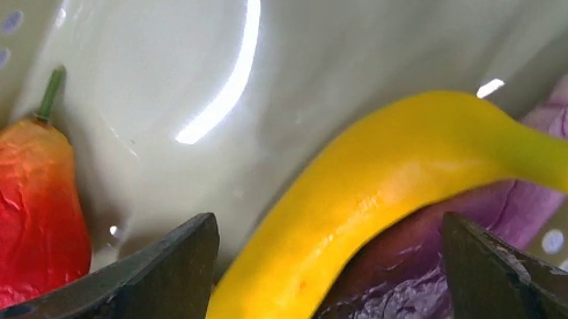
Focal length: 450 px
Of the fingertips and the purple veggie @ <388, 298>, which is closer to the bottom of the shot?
The purple veggie @ <388, 298>.
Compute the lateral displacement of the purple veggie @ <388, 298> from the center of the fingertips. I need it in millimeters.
22 millimeters to the right.
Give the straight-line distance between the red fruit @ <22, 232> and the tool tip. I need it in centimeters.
10.6 centimeters.
